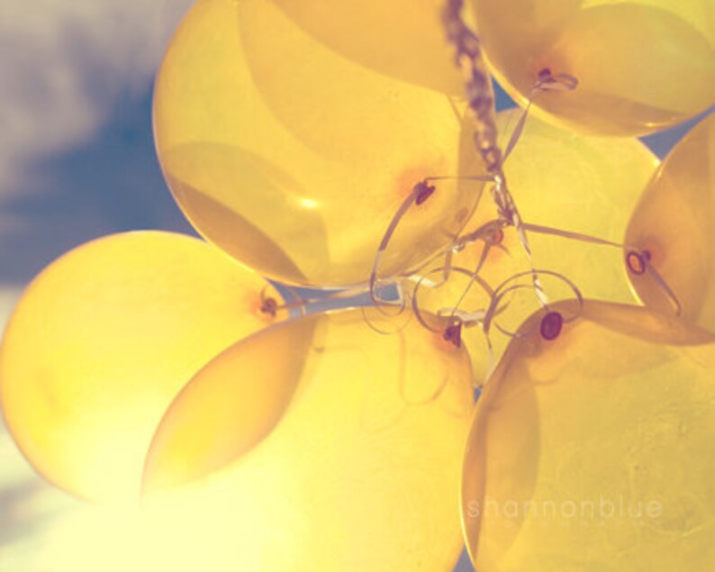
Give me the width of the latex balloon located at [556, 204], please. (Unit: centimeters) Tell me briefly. The latex balloon located at [556, 204] has a width of 22.1 cm.
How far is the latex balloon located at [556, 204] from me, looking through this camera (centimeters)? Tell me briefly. The latex balloon located at [556, 204] sits 118.2 cm from the camera.
